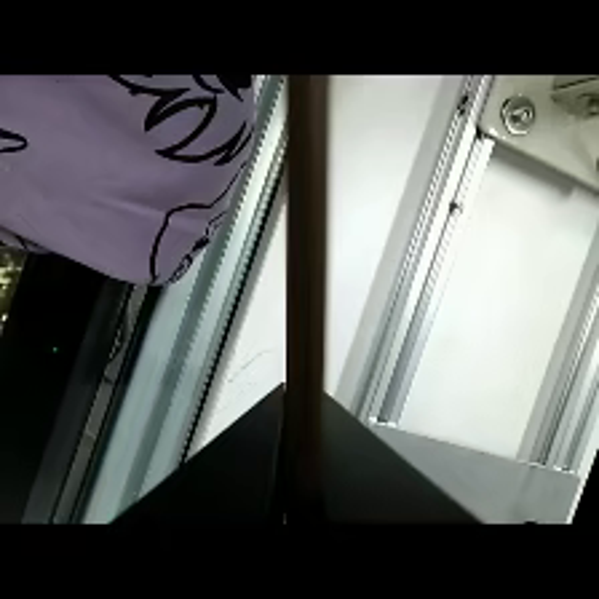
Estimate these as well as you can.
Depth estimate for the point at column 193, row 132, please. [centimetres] 24.5
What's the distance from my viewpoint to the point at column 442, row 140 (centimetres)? 33.8
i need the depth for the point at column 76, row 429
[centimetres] 30.6
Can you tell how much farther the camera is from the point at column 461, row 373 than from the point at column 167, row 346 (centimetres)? 4.9
